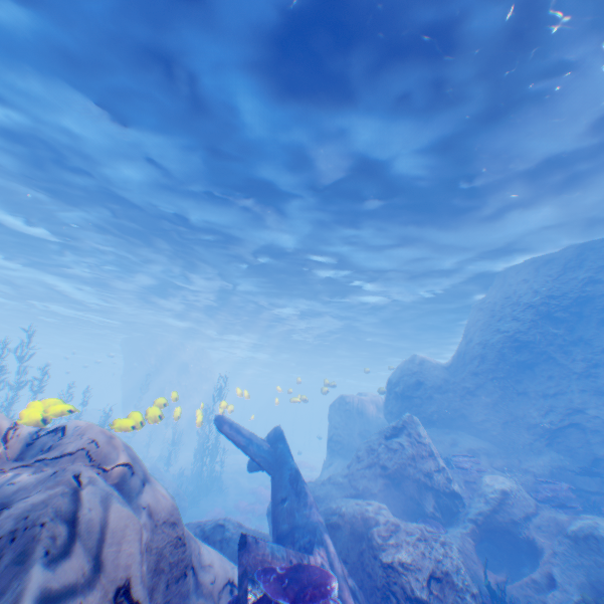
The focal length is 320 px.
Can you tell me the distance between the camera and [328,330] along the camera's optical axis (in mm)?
29873

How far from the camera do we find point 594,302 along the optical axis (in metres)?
13.0

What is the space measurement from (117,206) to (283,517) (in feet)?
45.7

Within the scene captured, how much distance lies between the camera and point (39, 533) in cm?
275

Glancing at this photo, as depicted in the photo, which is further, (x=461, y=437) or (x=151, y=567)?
(x=461, y=437)

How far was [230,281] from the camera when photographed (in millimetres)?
21267

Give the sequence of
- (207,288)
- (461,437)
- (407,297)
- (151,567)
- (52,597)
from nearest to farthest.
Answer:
1. (52,597)
2. (151,567)
3. (461,437)
4. (407,297)
5. (207,288)

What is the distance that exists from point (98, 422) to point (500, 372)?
36138mm

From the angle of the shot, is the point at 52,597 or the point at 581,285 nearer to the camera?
the point at 52,597

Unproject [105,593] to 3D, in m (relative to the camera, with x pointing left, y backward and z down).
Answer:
(1.82, -2.95, 2.70)

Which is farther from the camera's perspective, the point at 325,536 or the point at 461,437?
the point at 461,437

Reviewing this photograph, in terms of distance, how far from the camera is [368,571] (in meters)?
7.10

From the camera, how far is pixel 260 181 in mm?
12040

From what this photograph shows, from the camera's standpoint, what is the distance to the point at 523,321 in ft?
45.4

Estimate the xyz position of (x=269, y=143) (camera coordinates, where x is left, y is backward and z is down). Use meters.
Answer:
(1.01, -10.36, -5.03)

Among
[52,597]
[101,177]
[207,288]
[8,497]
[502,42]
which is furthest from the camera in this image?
[207,288]

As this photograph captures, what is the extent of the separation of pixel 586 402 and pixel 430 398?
5875 millimetres

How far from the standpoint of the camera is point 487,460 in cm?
1306

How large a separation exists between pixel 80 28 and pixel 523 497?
17764 millimetres

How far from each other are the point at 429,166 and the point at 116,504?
11520 mm

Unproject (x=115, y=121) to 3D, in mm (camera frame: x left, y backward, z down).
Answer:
(5760, -10175, -5572)

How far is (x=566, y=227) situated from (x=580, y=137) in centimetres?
491

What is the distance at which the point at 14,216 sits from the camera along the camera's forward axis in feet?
53.0
